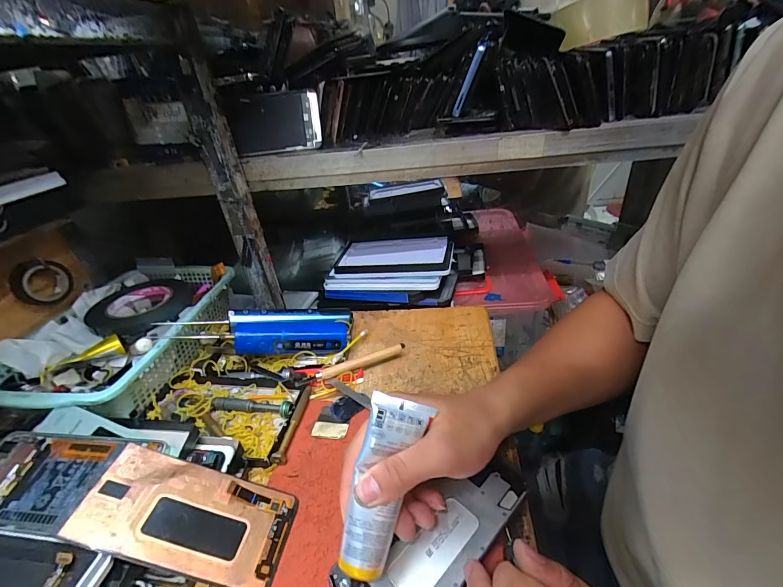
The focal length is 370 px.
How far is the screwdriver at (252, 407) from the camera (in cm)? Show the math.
Edge pixels: (211, 404), (292, 410)
Physical span parallel to the image plane ≈ 8.8 cm
Span in the image = sqrt((292 - 211)^2 + (410 - 404)^2) = 81 px
Distance = focal length * physical span / span in the image = 370 * 8.8 / 81 = 40.2 cm
